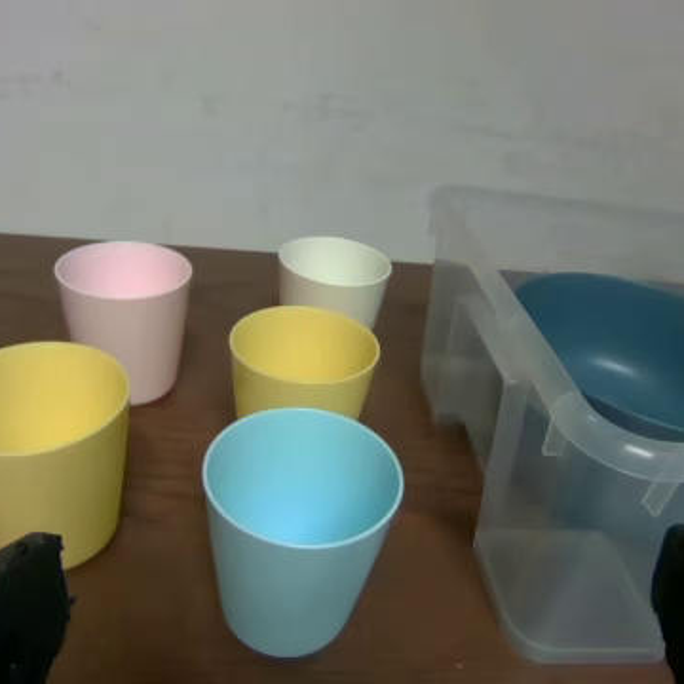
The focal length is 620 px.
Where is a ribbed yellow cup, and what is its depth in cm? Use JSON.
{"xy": [29, 407], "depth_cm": 29.3}
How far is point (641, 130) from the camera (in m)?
0.587
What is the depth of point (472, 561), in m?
0.316
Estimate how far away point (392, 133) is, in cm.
56.3
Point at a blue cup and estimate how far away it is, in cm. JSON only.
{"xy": [303, 474], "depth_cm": 27.6}
